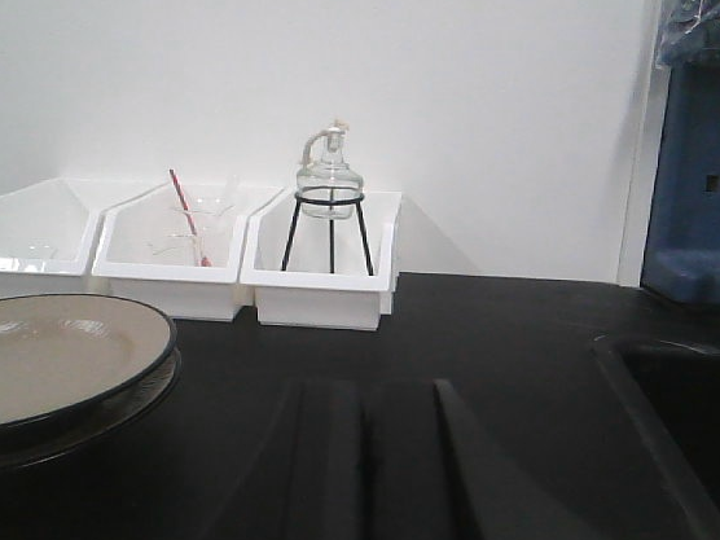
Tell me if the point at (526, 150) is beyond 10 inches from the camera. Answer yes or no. yes
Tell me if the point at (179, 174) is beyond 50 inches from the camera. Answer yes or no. no
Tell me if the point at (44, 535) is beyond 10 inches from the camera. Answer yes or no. yes
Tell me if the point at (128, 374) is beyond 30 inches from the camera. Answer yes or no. no
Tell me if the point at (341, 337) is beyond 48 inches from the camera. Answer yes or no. no
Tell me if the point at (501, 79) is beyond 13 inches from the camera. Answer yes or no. yes
